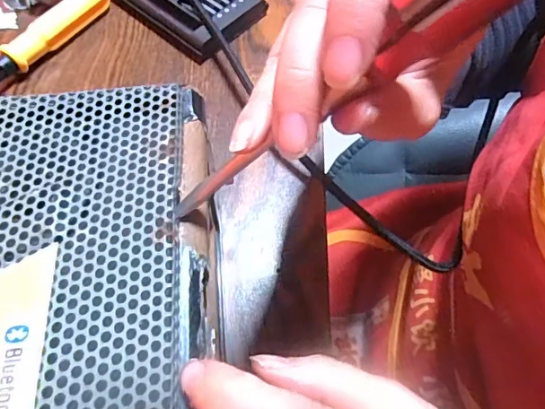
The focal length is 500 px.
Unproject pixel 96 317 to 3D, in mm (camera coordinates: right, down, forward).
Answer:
(-53, 32, 160)

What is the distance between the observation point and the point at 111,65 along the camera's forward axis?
323mm

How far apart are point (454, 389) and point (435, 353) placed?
2.8 centimetres

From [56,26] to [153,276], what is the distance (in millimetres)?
233

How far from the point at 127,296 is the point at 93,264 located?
16 mm

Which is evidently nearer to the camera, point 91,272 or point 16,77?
point 91,272

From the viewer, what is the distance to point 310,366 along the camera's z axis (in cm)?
18.6

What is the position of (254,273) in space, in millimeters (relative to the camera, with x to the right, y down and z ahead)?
(-8, 32, 257)

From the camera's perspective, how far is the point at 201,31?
320 millimetres

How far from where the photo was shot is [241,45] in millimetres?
332

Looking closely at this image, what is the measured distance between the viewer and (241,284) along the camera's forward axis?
0.255 metres

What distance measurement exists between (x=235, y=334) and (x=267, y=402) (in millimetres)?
118

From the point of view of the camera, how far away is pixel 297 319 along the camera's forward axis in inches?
10.09

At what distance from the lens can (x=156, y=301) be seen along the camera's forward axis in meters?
0.161

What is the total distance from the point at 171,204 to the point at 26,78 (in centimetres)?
20.6

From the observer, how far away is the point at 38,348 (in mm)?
146

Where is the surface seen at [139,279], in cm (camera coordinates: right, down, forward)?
(-4.1, 2.2, 16.5)

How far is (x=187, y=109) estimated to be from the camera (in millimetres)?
192
